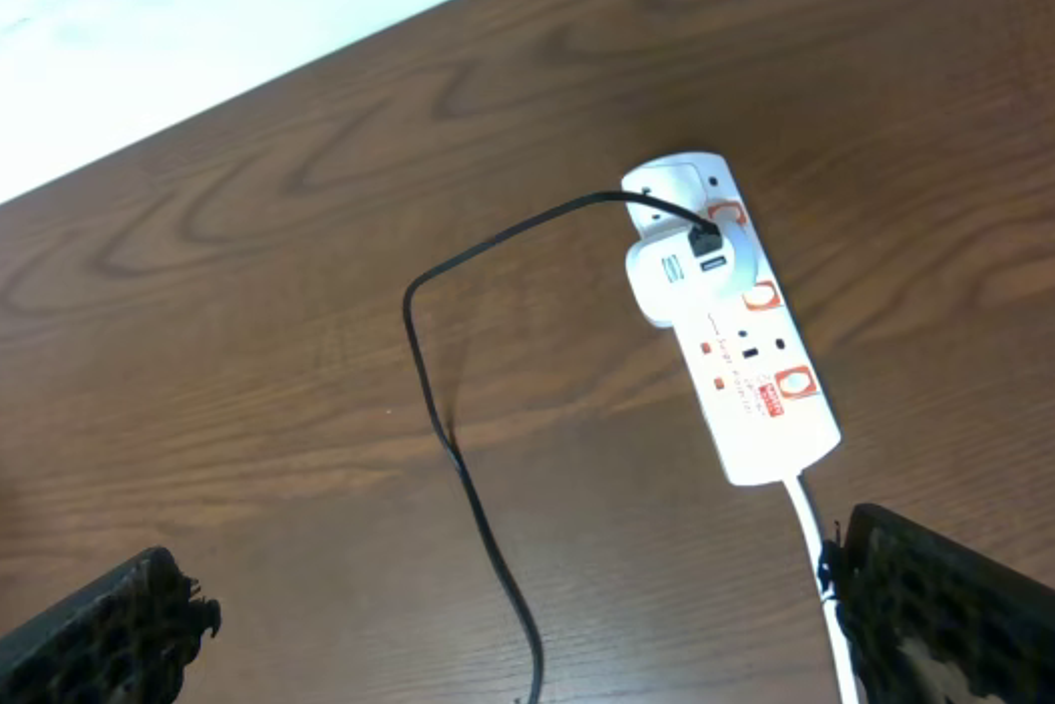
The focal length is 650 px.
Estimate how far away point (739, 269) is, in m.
0.36
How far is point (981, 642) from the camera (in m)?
0.07
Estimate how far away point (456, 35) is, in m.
0.51
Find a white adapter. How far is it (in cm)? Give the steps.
Location: (707, 289)
Endpoints: (650, 161), (788, 475)
Size in pixels = √((788 - 650)² + (475 - 161)²) = 343 px
Physical size ≈ 20.5 cm
Distance from the camera = focal length × physical size / size in pixels = 650 × 20.5 / 343 = 38.8 cm
